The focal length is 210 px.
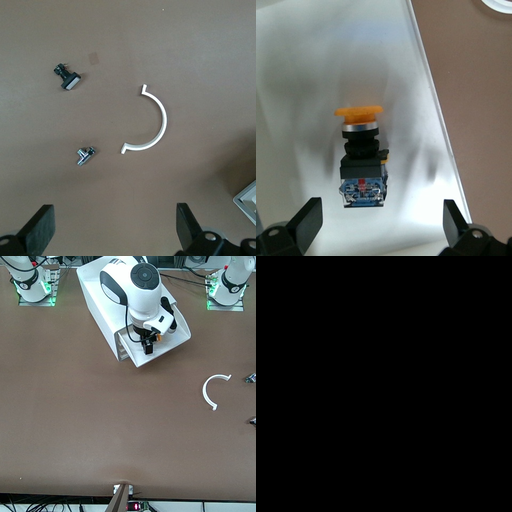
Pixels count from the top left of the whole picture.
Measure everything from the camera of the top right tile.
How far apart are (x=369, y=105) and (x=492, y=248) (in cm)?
14.6

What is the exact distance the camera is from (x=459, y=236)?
110 millimetres

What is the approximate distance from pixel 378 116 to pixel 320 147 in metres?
0.065

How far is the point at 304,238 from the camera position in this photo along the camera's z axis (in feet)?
0.410

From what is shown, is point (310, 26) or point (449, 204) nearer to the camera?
point (449, 204)

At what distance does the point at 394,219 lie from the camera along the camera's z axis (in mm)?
206

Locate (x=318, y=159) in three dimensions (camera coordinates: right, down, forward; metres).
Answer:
(-0.065, 0.031, 0.208)

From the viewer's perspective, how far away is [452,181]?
0.198 meters

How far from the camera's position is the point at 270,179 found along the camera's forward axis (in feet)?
0.707

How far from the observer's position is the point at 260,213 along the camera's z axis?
21.9cm

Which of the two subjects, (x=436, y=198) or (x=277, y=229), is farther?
(x=436, y=198)

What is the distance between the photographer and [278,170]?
0.213 meters

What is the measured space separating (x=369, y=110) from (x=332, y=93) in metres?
0.050

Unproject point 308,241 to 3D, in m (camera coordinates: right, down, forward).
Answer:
(-0.047, 0.071, 0.131)

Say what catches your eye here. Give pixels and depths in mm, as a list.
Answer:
- button [360, 160]: 167 mm

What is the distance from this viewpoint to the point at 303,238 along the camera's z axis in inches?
4.89

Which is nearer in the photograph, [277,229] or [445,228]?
[277,229]

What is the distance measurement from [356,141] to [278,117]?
92mm
